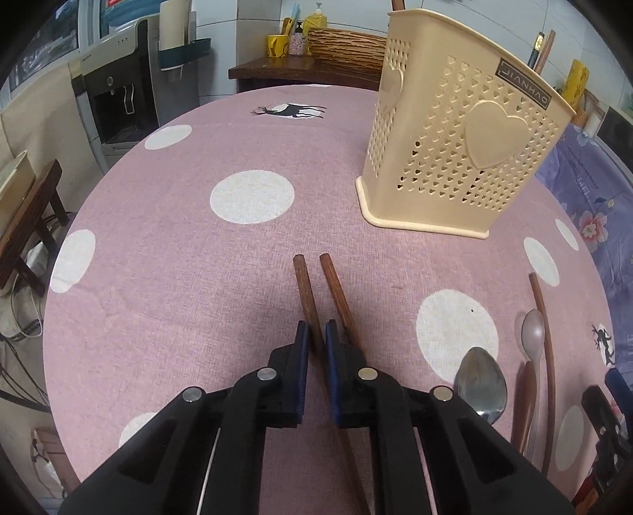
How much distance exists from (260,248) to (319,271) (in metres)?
0.043

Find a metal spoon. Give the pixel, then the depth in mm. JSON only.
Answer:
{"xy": [481, 382], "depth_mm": 110}

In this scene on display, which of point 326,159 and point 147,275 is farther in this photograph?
point 326,159

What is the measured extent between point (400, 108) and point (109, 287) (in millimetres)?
225

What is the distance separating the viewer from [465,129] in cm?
10.7

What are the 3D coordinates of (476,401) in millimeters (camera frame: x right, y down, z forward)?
(93, 79, 102)

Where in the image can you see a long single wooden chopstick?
(550, 370)

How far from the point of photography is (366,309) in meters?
0.144

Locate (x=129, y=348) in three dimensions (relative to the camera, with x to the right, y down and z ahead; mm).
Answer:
(-115, 51, 110)

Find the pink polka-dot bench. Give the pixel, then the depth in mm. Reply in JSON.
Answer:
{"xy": [166, 277], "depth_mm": 140}

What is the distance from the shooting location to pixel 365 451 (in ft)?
0.318

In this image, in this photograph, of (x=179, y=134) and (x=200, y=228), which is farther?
(x=179, y=134)

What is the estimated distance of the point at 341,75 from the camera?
1.744 ft

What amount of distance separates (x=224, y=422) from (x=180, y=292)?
0.108 metres

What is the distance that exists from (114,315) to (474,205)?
11.01 inches

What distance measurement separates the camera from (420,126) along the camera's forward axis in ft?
0.368

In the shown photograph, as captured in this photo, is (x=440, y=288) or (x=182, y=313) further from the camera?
(x=440, y=288)

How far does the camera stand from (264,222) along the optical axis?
0.573ft

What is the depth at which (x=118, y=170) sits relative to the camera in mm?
206

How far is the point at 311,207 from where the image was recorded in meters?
0.188

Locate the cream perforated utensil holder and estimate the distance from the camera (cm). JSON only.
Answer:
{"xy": [455, 159], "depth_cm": 12.8}
